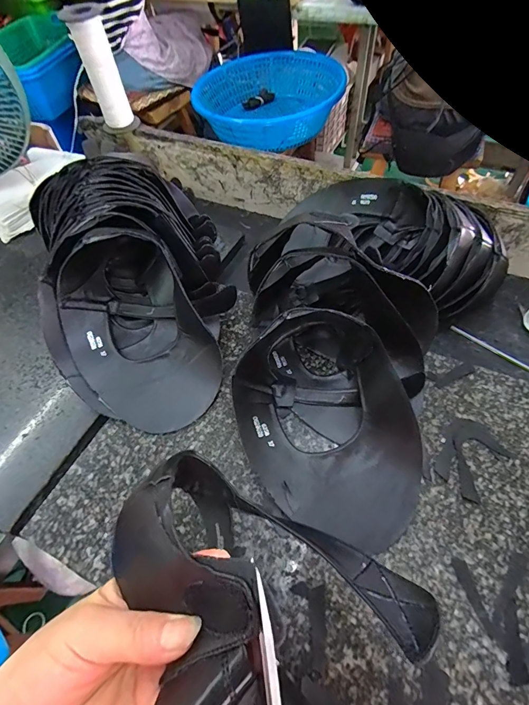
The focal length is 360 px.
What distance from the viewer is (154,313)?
427 millimetres

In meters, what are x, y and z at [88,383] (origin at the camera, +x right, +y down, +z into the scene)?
(-0.191, 0.034, 0.394)

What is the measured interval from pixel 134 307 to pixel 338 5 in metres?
1.600

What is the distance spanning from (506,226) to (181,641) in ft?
1.760

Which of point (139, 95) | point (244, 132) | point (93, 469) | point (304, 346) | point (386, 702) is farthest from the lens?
point (139, 95)

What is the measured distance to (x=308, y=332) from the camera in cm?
43.6

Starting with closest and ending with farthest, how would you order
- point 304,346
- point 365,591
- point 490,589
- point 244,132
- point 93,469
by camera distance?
1. point 365,591
2. point 490,589
3. point 93,469
4. point 304,346
5. point 244,132

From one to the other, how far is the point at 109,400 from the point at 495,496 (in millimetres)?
390

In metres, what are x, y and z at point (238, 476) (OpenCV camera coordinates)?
(-0.025, 0.120, 0.351)

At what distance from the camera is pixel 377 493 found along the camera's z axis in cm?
32.8

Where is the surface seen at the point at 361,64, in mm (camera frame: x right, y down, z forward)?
(447, -1327, 1673)

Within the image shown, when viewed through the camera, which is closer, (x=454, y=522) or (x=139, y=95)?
(x=454, y=522)

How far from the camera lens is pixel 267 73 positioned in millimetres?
1505

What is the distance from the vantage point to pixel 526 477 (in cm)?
33.5

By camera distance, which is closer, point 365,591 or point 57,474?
point 365,591

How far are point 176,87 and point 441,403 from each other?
5.567ft

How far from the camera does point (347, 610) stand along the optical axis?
28.6 centimetres

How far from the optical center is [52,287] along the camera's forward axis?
0.398m

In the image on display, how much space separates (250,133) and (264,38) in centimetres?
61.2

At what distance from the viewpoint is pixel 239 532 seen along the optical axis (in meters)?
0.323

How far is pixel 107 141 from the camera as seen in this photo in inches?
24.37

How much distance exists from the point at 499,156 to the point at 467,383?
2.071 metres

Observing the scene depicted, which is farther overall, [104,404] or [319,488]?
[104,404]
